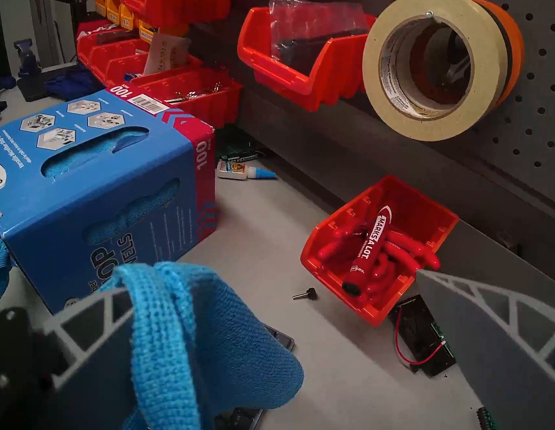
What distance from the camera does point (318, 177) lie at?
0.489m

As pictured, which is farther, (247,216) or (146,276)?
(247,216)

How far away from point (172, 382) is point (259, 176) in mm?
540

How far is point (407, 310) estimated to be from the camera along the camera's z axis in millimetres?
412

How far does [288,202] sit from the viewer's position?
569 mm

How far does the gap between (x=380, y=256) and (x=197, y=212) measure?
24.7 cm

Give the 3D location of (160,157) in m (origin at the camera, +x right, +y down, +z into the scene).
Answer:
(-0.123, -0.059, 0.329)

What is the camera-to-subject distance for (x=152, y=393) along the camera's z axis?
0.073 meters

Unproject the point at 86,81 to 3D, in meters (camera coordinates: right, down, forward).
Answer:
(-0.470, -0.319, 0.724)

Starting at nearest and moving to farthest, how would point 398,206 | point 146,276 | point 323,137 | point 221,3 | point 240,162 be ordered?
point 146,276
point 398,206
point 323,137
point 221,3
point 240,162

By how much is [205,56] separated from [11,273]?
49.8cm

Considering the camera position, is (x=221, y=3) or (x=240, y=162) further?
(x=240, y=162)

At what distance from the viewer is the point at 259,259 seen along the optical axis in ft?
1.540

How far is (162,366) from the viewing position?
73 millimetres

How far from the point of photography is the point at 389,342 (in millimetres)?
395

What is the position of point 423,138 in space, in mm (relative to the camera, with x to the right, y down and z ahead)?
(120, -62, 243)

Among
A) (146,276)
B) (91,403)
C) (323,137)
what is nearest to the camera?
(91,403)

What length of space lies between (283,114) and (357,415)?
16.53 inches

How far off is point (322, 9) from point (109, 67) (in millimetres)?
453

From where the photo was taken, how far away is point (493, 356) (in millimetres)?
66

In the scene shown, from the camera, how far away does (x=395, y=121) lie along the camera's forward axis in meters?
0.257

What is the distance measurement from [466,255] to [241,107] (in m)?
0.434

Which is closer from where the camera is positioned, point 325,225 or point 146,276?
point 146,276
